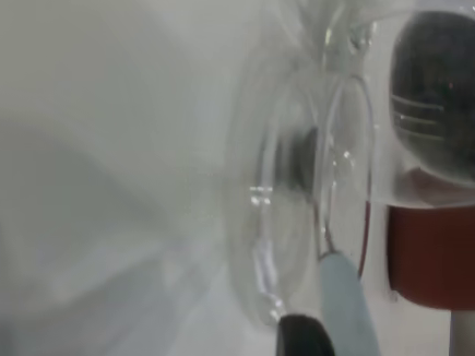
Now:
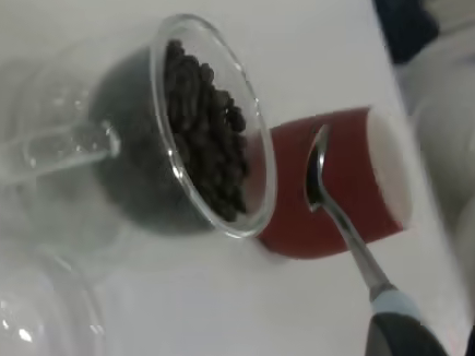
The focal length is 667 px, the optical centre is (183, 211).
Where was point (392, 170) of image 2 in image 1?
out of view
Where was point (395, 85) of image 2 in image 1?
hidden
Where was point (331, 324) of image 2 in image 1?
out of view
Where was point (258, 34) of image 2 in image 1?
hidden
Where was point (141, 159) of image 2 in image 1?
out of view
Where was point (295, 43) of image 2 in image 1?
hidden
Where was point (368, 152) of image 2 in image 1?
out of view
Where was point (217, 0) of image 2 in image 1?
hidden
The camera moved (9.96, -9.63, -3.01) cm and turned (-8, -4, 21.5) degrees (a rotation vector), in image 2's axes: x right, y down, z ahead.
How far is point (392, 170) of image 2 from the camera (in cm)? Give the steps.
In image 1: out of view, so can't triangulate
Depth ≈ 42.7 cm
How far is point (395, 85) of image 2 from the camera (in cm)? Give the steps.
In image 1: hidden, so can't triangulate
Depth ≈ 89.2 cm
